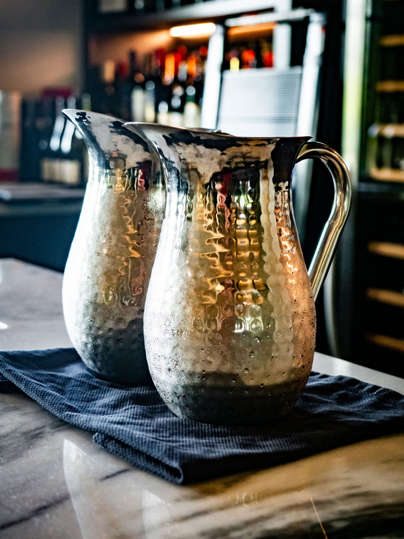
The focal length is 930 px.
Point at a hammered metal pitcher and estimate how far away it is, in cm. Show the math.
Location: (235, 274)
Endpoints: (228, 423), (241, 138)
Size in pixels = √((241 − 228)² + (423 − 138)²) = 285 px
True size ≈ 20.2 cm
Depth = focal length × true size ÷ size in pixels = 930 × 20.2 ÷ 285 = 65.9 cm
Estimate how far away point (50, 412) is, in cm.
73.1
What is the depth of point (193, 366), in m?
0.658
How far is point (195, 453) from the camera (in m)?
0.636
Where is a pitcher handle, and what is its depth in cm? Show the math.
Location: (336, 209)
Endpoints: (314, 299), (331, 147)
Size in pixels = √((331 − 314)² + (299 − 147)²) = 153 px
True size ≈ 11.8 cm
Depth = focal length × true size ÷ size in pixels = 930 × 11.8 ÷ 153 = 71.7 cm
